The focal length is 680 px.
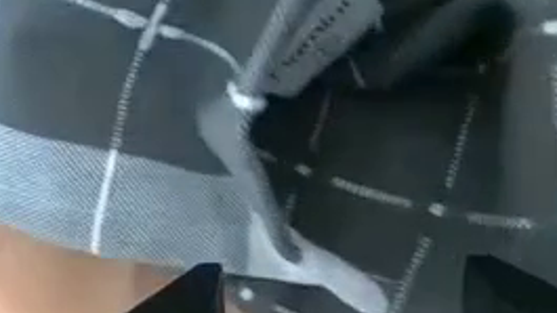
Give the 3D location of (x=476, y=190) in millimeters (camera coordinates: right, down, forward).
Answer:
(40, 7, 136)

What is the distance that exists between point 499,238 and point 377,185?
0.027 m

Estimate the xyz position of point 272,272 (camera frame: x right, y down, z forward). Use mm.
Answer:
(-1, 23, 136)

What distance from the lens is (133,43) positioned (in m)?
0.133

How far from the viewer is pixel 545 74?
12.9cm

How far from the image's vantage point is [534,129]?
0.130 m

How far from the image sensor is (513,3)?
0.424 ft

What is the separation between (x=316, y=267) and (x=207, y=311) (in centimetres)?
4.9

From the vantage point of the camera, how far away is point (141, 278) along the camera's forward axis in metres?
0.173

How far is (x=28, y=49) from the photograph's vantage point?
133mm

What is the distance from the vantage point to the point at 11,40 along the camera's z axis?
13.4 cm

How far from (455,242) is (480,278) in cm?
3.7

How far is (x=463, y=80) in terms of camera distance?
0.142 m

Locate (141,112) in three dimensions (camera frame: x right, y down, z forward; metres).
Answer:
(-0.027, -0.009, 0.135)

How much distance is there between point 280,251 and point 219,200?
0.63 inches

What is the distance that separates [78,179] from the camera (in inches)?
5.32
